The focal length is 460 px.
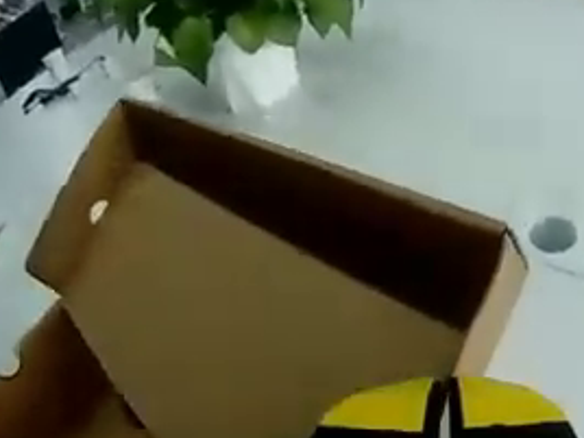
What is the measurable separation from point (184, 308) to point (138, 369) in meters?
0.048

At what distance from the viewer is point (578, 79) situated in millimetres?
470

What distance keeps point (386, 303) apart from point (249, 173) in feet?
0.307

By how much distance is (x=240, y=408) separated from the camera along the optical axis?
19.4 cm

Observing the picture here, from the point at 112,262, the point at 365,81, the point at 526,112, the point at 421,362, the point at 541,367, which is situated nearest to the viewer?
the point at 421,362

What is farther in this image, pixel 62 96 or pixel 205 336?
pixel 62 96

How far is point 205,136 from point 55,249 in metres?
0.172

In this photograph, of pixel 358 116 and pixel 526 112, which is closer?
pixel 526 112

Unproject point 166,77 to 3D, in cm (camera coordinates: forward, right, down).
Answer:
(86.2, -26.1, -26.6)

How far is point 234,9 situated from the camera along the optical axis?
49.5 cm

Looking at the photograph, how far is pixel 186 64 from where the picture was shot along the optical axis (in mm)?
484

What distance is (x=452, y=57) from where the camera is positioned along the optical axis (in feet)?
1.950

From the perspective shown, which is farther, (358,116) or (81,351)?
(358,116)

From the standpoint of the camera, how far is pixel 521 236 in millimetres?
341

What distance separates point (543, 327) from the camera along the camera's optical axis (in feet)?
0.916

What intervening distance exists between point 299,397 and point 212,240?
101mm

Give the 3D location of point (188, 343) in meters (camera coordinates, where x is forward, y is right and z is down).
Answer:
(0.228, -0.056, 0.063)

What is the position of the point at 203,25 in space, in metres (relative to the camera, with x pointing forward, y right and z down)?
(0.474, -0.109, -0.207)

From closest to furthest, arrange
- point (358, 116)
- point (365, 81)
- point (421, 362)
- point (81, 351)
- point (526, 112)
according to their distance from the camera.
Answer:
point (421, 362)
point (81, 351)
point (526, 112)
point (358, 116)
point (365, 81)

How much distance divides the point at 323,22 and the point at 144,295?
441 millimetres

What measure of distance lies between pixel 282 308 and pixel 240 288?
0.093 feet

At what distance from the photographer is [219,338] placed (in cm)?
21.8

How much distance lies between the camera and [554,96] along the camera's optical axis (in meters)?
0.459
